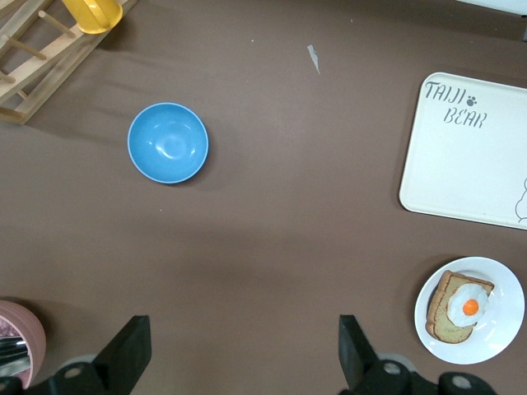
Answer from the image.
(1) how wide is the fried egg, more than 5.6 in? Format: JSON
Solution: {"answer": false}
(2) Determine the physical width of the blue bowl. Give it in inches. Format: JSON
Solution: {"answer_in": 5.3}
(3) Let's figure out how wide the plate seen at (495, 331) is. Give it in inches. Format: JSON
Solution: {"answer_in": 8.7}
